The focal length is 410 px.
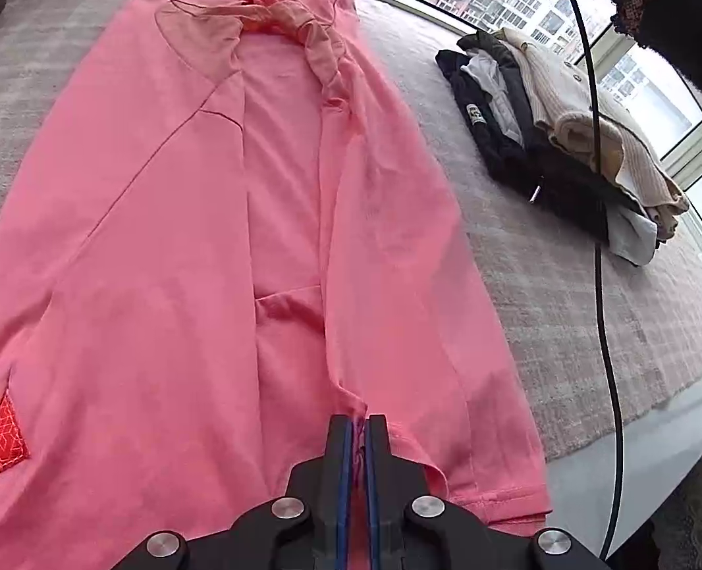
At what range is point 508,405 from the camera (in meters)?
0.173

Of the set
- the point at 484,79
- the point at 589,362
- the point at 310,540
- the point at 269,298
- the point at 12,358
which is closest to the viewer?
the point at 310,540

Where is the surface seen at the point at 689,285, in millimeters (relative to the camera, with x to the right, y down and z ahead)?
(553, -14, 496)

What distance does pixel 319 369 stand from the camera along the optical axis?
0.153 m

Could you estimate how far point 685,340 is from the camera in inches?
14.10

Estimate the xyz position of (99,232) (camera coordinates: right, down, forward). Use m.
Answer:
(-0.107, -0.025, 0.149)

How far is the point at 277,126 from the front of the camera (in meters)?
0.227

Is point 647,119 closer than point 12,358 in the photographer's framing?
No

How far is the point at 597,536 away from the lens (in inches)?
6.50

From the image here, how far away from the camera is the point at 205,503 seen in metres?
0.109

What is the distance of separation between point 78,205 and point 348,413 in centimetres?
14.7

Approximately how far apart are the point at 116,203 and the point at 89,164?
33 mm

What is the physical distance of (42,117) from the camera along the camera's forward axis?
0.546ft

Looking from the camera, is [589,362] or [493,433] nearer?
[493,433]

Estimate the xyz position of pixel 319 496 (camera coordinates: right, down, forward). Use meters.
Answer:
(-0.007, 0.047, 0.082)

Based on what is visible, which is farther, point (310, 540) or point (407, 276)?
point (407, 276)

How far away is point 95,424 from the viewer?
11.2 cm

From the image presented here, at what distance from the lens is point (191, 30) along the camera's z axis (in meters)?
0.253

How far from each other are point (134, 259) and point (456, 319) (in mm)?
146

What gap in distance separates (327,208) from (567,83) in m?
0.335

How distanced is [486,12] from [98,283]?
894 mm

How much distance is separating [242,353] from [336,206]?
89 mm

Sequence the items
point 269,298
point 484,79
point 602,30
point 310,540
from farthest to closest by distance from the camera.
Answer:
point 602,30, point 484,79, point 269,298, point 310,540
